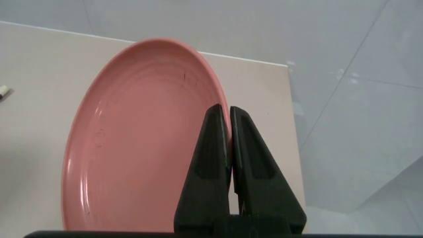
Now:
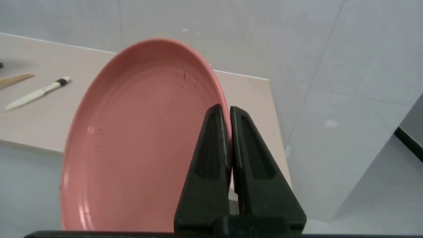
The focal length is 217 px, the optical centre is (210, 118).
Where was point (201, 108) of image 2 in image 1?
moved
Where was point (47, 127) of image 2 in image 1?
out of view
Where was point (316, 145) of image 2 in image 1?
[341, 138]
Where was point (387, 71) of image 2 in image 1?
out of view
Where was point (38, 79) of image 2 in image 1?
out of view
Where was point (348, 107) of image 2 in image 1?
[392, 96]
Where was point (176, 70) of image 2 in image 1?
moved
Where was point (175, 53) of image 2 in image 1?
moved
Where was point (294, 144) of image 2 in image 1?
[312, 137]
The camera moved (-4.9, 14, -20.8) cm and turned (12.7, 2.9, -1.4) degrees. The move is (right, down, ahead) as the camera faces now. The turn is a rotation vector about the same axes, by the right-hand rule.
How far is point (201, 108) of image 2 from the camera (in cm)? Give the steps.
In image 1: it moved, so can't triangulate
Estimated depth: about 13.8 cm
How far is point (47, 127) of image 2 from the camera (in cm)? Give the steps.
In image 1: out of view, so can't triangulate
Estimated depth: about 49.8 cm
